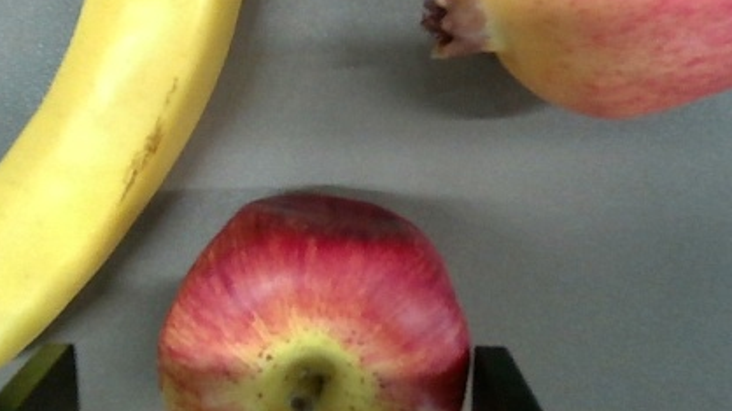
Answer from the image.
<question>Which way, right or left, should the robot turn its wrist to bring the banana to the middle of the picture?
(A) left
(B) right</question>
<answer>A</answer>
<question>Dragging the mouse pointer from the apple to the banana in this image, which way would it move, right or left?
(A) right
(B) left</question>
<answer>B</answer>
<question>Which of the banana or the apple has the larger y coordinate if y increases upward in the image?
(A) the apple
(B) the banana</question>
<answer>B</answer>
